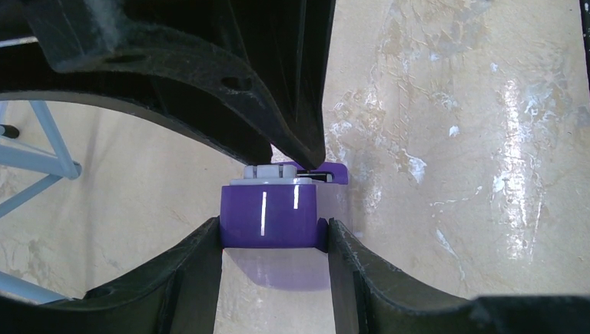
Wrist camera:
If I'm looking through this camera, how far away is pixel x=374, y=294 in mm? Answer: 69 millimetres
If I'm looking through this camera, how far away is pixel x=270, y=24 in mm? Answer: 115 millimetres
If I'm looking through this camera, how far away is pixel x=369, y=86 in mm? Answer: 335 millimetres
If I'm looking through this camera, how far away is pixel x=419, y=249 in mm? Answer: 292 millimetres
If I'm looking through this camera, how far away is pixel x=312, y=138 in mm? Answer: 142 millimetres
